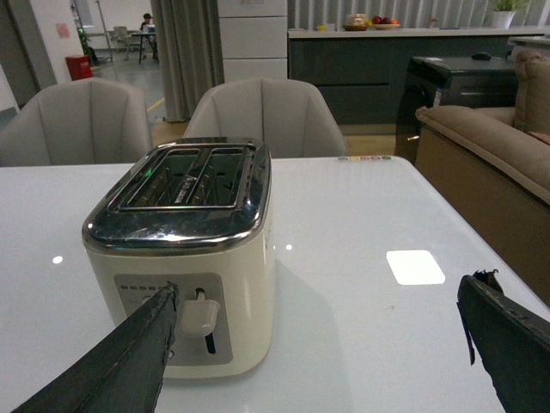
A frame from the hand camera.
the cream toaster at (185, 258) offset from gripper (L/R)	7.4 centimetres to the left
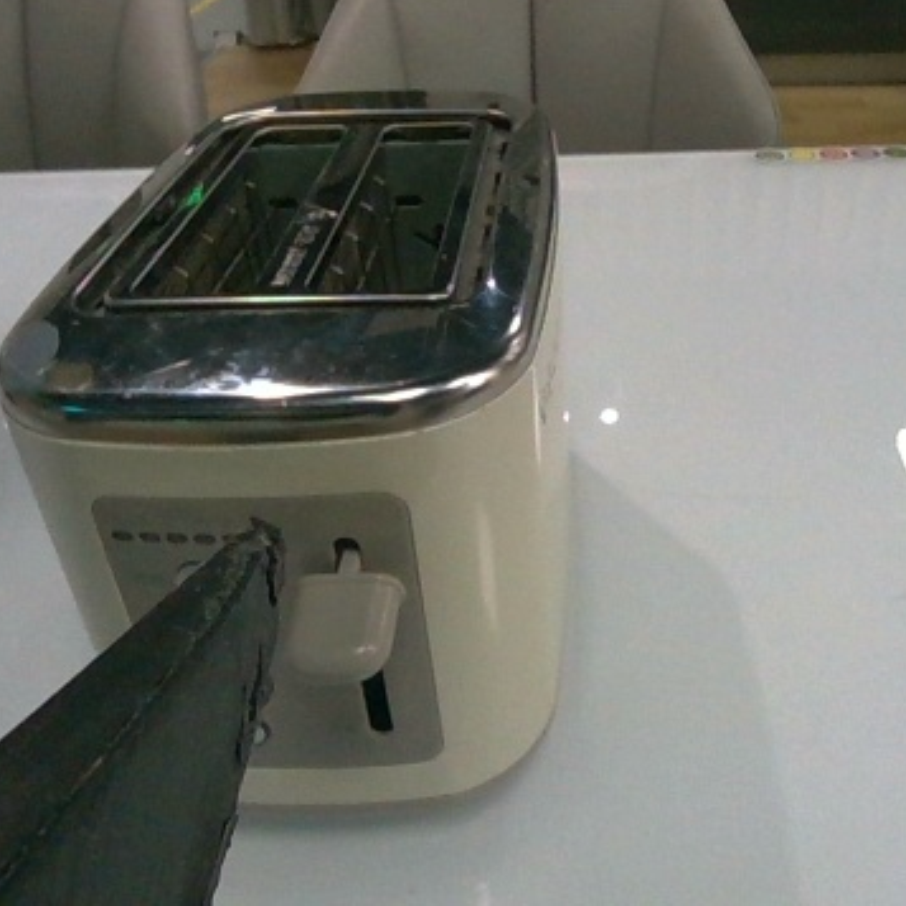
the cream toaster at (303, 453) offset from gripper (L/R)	7.4 centimetres to the left
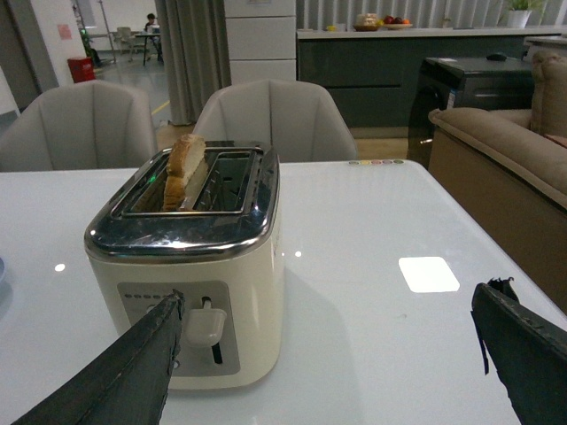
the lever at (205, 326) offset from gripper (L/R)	6.4 centimetres to the left
